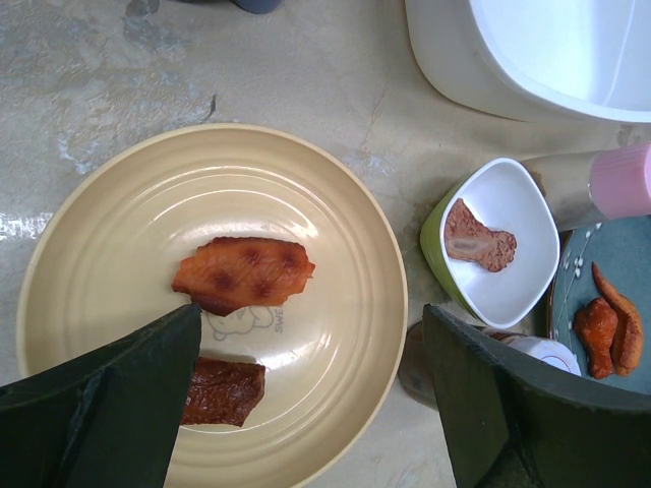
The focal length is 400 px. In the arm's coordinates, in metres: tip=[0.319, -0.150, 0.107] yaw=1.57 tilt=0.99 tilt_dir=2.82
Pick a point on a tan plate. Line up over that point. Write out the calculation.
Tan plate: pixel (190, 185)
Spot straight below the gripper: (257, 301)
Offset right in the picture ~ -0.034 m
Offset up in the picture ~ 0.062 m
Picture right, in the arm's axes = (cos(yaw), sin(yaw)) = (cos(1.57), sin(1.57)) = (0.001, 1.000)
Picture up, in the arm's axes = (-sin(yaw), cos(yaw)) = (-1.000, 0.001)
Move = offset right * picture right + offset up * picture up = -0.034 * (0.001, 1.000) + 0.062 * (-1.000, 0.001) = (-0.062, -0.034) m
Target = tip + move = (0.319, -0.150) + (-0.062, -0.034) = (0.257, -0.184) m
Length of the move = sqrt((-0.062)**2 + (-0.034)**2) = 0.071 m
Lined up already (within 0.02 m)? 0.071 >= 0.02, so no
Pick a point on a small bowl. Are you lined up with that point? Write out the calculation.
Small bowl: pixel (505, 198)
Spot straight below the gripper: (257, 301)
Offset right in the picture ~ 0.184 m
Offset up in the picture ~ 0.071 m
Picture right, in the arm's axes = (cos(yaw), sin(yaw)) = (cos(1.57), sin(1.57)) = (0.001, 1.000)
Picture up, in the arm's axes = (-sin(yaw), cos(yaw)) = (-1.000, 0.001)
Move = offset right * picture right + offset up * picture up = 0.184 * (0.001, 1.000) + 0.071 * (-1.000, 0.001) = (-0.071, 0.184) m
Target = tip + move = (0.319, -0.150) + (-0.071, 0.184) = (0.248, 0.034) m
Length of the move = sqrt((-0.071)**2 + 0.184**2) = 0.197 m
Lined up (within 0.02 m)? 0.197 >= 0.02, so no
